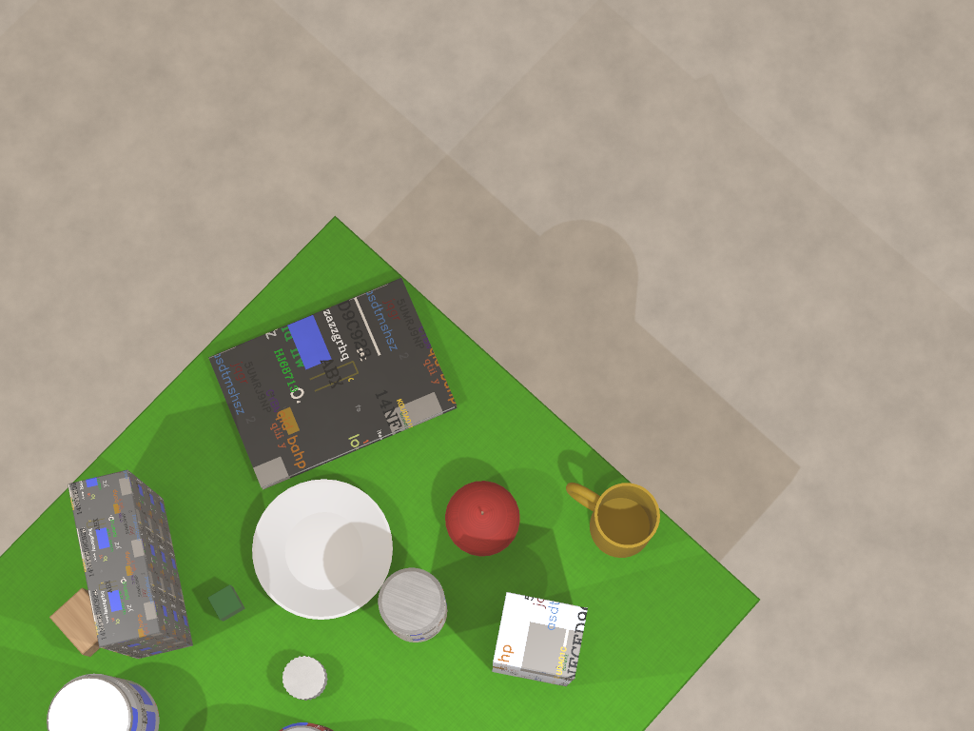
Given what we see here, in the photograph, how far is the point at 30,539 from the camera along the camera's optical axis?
1912mm

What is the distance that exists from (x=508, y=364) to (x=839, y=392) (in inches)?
18.67

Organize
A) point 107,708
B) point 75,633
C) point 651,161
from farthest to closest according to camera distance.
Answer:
1. point 651,161
2. point 75,633
3. point 107,708

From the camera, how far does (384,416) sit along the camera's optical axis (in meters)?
1.925

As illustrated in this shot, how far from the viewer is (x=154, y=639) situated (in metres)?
1.739

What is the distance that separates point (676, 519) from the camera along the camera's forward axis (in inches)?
99.77

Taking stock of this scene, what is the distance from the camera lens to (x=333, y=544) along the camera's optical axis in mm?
1907

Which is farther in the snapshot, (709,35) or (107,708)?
(709,35)

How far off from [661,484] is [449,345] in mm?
680

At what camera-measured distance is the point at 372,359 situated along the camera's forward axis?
193.8 cm

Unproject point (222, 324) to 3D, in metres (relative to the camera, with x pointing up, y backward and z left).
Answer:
(0.060, -2.595, 0.381)

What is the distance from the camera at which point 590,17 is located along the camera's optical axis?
8.846ft

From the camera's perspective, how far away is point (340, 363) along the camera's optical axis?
6.357 ft

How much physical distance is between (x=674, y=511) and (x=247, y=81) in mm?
892

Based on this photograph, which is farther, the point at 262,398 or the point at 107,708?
the point at 262,398

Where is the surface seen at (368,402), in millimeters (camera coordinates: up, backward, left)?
(-39, -1928, 127)

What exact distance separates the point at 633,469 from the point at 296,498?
76.3 centimetres
